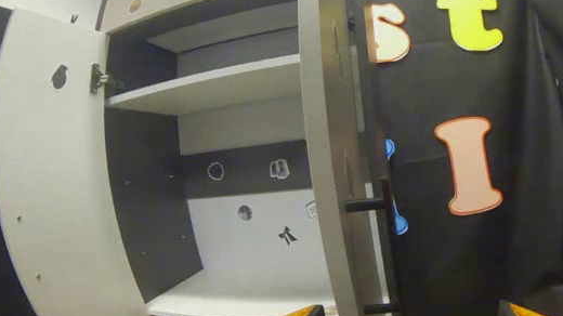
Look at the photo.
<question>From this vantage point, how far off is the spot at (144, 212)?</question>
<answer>Estimated at 26.4 in.</answer>
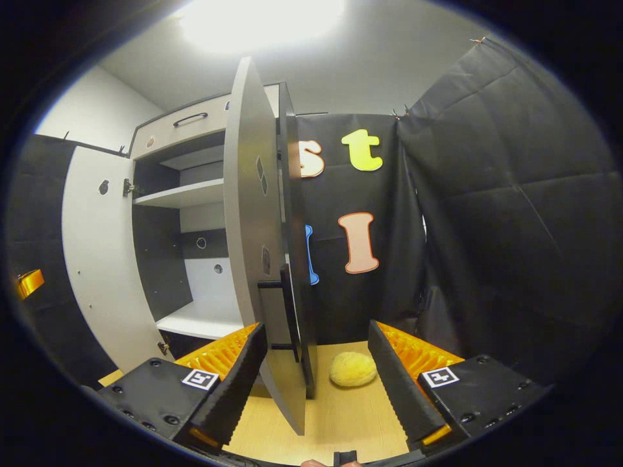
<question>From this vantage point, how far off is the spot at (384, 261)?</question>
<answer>Estimated at 36.7 in.</answer>
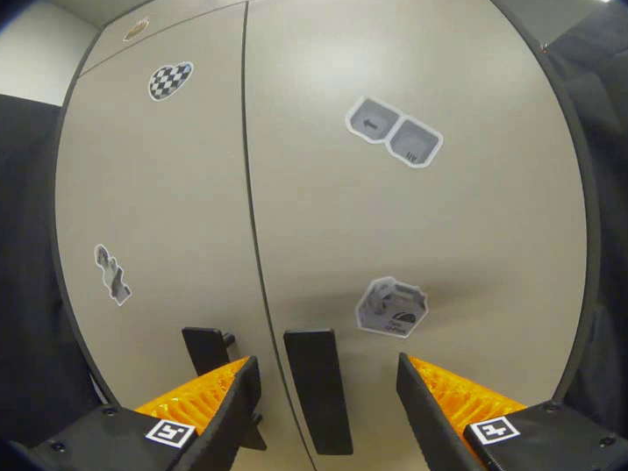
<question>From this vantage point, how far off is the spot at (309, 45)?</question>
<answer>Estimated at 6.8 in.</answer>
